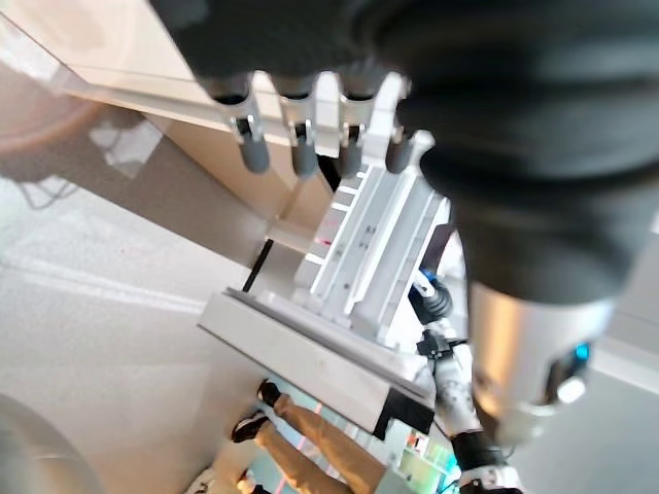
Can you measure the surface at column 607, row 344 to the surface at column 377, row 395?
Roughly 83.2 centimeters.
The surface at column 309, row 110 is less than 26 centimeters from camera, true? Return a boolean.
True
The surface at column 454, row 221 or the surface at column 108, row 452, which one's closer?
The surface at column 454, row 221.
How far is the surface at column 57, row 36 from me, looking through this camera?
Roughly 47.4 centimeters.
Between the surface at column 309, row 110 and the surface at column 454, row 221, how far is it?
Roughly 9.2 centimeters.
